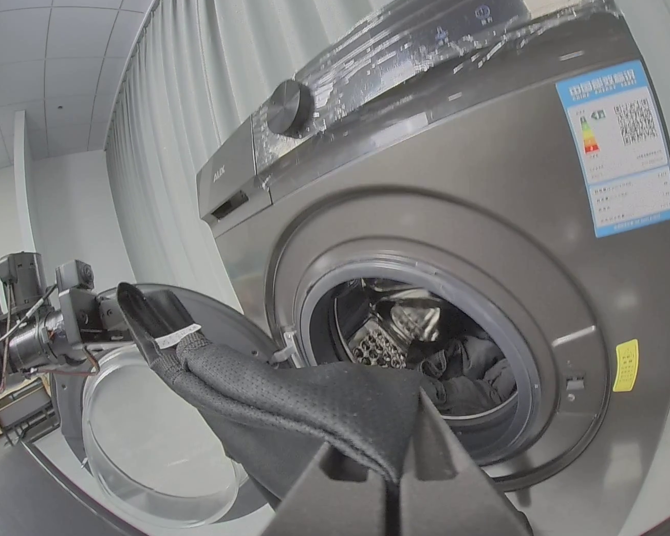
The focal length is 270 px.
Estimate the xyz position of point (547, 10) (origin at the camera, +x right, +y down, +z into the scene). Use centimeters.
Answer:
(12.7, -16.2, 8.5)

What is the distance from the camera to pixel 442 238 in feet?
0.706

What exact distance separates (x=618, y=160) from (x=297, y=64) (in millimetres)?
990

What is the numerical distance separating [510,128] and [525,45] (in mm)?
60

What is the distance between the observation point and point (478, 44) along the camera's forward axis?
124 mm

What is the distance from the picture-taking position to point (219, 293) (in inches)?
62.55

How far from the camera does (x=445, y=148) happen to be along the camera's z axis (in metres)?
0.177

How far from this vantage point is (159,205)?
198.1 cm

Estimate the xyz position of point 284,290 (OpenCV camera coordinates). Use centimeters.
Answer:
(-7.4, 3.3, 39.7)

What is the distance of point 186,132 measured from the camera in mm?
1375

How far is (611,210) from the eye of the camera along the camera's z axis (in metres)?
0.116

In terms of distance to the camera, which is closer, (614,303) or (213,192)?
(614,303)

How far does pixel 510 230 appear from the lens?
17.1 centimetres

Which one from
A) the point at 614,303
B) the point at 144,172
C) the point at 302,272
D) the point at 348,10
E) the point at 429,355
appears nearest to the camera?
the point at 614,303

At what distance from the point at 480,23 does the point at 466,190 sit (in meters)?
0.125

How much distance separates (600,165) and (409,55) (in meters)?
0.162

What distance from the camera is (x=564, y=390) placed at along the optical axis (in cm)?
18.3

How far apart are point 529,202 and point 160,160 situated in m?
2.291

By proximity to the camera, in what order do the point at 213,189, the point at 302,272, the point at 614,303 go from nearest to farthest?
the point at 614,303 < the point at 302,272 < the point at 213,189

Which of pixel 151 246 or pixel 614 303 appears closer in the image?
pixel 614 303

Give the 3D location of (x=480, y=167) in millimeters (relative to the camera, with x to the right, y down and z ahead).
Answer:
(104, -72, 166)

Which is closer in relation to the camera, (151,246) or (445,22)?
(445,22)

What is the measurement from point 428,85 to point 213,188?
1.164 ft
